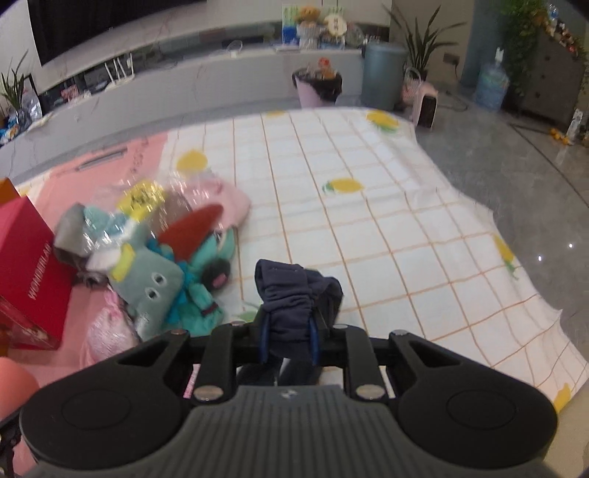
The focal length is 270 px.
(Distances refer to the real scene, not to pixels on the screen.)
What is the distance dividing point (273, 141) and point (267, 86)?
4.095 feet

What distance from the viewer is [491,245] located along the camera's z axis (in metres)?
0.27

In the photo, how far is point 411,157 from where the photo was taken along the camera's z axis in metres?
0.38

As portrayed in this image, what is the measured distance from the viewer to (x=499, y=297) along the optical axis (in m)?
0.23

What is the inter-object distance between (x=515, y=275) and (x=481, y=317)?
0.366 ft

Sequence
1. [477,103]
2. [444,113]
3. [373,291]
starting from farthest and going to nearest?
[477,103] → [444,113] → [373,291]

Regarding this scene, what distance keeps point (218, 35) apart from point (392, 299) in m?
1.80

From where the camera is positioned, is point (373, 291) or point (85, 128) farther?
point (85, 128)

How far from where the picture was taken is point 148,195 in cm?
26.3

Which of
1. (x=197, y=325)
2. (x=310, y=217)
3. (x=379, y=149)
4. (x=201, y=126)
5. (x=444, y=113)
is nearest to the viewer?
(x=197, y=325)

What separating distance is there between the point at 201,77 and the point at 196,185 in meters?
1.37

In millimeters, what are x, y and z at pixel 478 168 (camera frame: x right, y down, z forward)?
(914, -399, 1095)

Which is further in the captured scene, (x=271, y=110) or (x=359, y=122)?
(x=271, y=110)

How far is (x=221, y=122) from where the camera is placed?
0.44 m

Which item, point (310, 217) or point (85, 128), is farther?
point (85, 128)

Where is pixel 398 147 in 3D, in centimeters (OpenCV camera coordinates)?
(16.6, -16.2, 39.5)

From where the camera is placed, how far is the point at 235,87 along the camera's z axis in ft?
4.43

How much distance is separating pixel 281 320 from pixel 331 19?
1.81 metres

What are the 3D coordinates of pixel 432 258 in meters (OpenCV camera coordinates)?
(0.145, 0.010, 0.263)

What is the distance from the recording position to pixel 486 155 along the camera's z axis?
1179mm

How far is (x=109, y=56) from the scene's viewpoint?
114.1 centimetres

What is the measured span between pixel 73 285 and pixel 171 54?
1.71m

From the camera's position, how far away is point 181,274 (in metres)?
0.21
